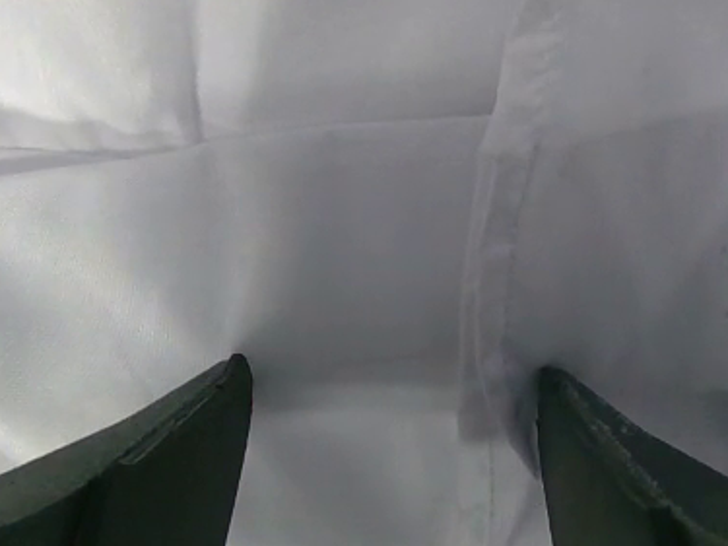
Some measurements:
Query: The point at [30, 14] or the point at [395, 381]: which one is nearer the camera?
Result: the point at [30, 14]
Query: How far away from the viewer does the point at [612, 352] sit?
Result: 14.7 cm
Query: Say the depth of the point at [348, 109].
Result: 14.1 cm
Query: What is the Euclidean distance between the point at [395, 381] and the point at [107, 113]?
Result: 7.4 cm
